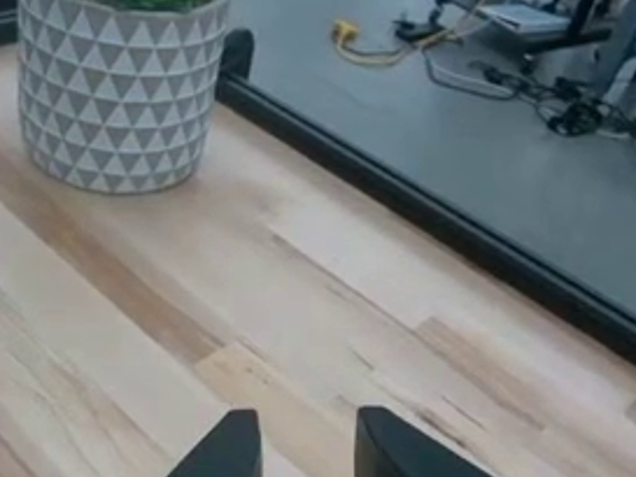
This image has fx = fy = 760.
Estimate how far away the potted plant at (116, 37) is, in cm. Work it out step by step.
True span ≈ 12.5 cm
Endpoints: (19, 37), (222, 37)
Span in pixels = 222 - 19 = 203 px
Distance from the camera = focal length · true span / span in pixels = 760 · 12.5 / 203 = 46.8 cm
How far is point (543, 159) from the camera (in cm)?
263.8
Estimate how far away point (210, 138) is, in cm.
59.3
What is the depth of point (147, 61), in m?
0.45
